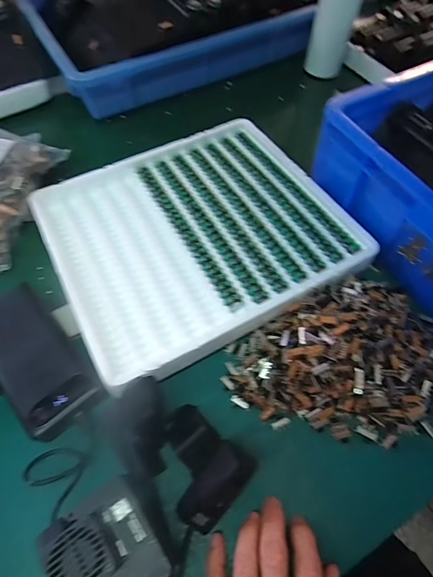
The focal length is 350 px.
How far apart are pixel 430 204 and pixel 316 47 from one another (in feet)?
1.509

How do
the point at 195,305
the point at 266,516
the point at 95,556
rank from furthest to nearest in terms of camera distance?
the point at 195,305 > the point at 266,516 > the point at 95,556

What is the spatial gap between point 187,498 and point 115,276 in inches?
9.01

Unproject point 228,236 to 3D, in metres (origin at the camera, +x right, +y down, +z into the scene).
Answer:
(0.014, -0.060, 0.406)

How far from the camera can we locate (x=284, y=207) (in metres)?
0.431

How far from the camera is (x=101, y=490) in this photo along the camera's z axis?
279 mm

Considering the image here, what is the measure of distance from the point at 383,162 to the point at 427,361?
0.663 feet

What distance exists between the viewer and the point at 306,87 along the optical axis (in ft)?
2.083

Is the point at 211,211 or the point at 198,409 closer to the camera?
the point at 198,409

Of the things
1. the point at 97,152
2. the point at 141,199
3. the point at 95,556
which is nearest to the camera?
the point at 95,556

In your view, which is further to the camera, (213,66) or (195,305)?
(213,66)

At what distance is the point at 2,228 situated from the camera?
422 millimetres

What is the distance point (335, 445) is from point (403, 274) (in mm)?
207

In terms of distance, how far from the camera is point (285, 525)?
0.896 ft

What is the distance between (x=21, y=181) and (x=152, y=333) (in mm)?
258

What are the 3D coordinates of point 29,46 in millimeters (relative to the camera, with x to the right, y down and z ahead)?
(-303, -392, 568)

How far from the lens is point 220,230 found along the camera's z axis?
0.412m

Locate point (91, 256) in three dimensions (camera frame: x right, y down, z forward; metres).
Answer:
(-0.144, -0.037, 0.405)

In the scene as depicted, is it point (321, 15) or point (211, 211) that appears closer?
point (211, 211)

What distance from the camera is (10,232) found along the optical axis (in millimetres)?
432

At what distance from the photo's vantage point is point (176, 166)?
0.475 metres

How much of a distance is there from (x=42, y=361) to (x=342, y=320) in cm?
28.9

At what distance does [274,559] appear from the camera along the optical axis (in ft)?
0.824
